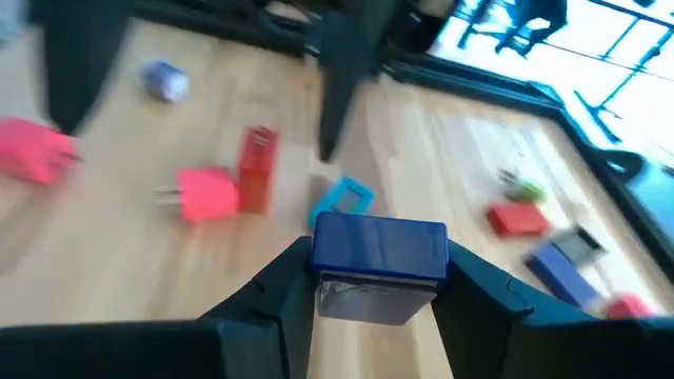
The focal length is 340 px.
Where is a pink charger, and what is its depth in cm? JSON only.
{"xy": [38, 152], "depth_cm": 23.5}
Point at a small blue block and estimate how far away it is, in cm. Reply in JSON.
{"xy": [350, 196], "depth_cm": 31.3}
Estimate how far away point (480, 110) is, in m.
0.523
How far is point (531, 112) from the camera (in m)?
0.562
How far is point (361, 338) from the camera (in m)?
0.244
